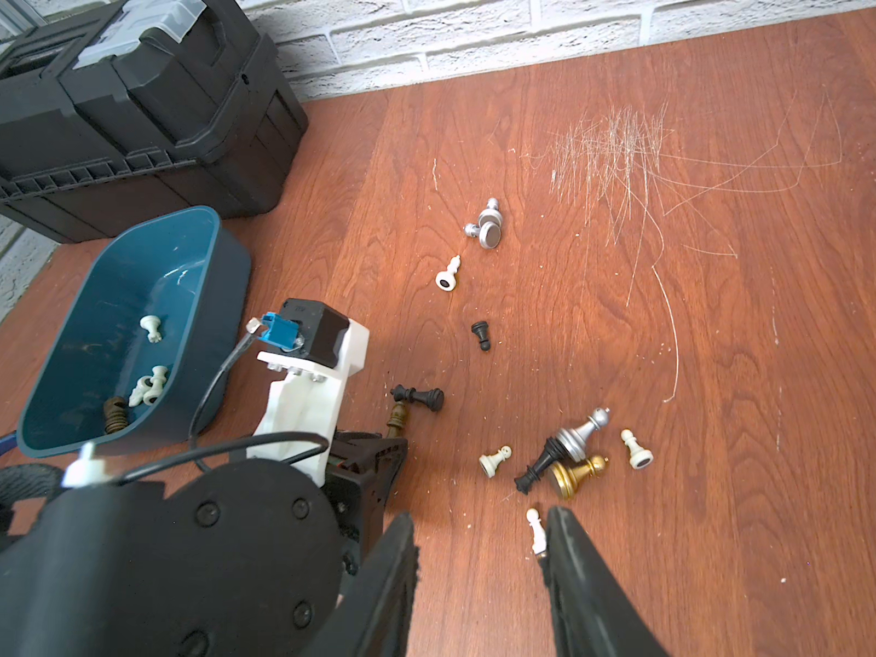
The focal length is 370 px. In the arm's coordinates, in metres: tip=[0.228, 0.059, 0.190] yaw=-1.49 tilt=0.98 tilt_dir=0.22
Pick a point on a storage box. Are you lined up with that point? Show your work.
Storage box: pixel (231, 295)
Going straight down, the gripper lands at: (540, 539)
Gap right in the image ≈ -0.315 m
Gap up in the image ≈ 0.211 m
Image right, in the arm's axes = (cos(yaw), sin(yaw)) = (cos(-1.49), sin(-1.49)) = (0.081, -0.997)
Image up, in the arm's axes = (-sin(yaw), cos(yaw)) = (0.997, 0.081)
Move = gap right × image right + gap up × image up = -0.315 × (0.081, -0.997) + 0.211 × (0.997, 0.081) = (0.185, 0.331) m
Target = tip + move = (0.228, 0.059) + (0.185, 0.331) = (0.413, 0.390) m
Distance to move = √(0.185² + 0.331²) = 0.379 m
Lined up (within 0.02 m)? 0.379 ≥ 0.02, so no
